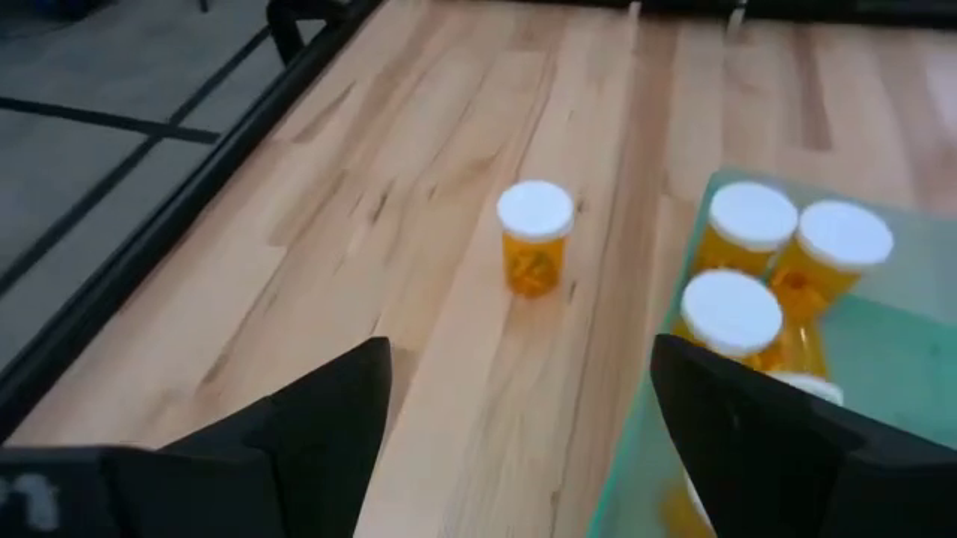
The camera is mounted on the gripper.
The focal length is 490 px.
After the wrist spins the camera 360 degrees about its viewing axis, where does the round white cap at pixel (x=752, y=214) appear, left or right?
Answer:
right
Which side edge, right or left, would the pill bottle at pixel (x=842, y=244) leave the frame through if it took the shortest horizontal path out?
Answer:
right
Which half of a mirrored copy of this photo contains the pill bottle at pixel (x=842, y=244), left or right?
Answer:
left
